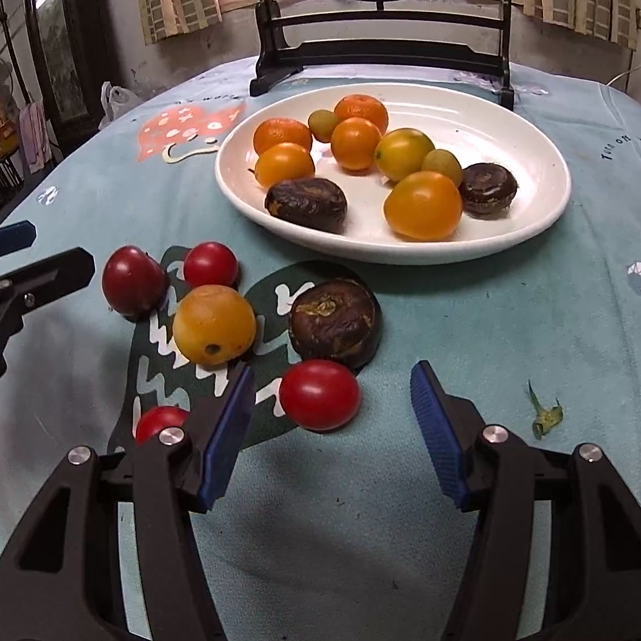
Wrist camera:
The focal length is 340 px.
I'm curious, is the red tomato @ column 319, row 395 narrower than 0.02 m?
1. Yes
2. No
2.
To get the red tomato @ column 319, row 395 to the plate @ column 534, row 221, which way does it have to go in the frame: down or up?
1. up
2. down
1.
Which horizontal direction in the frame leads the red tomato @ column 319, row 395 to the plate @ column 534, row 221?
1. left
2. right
2.
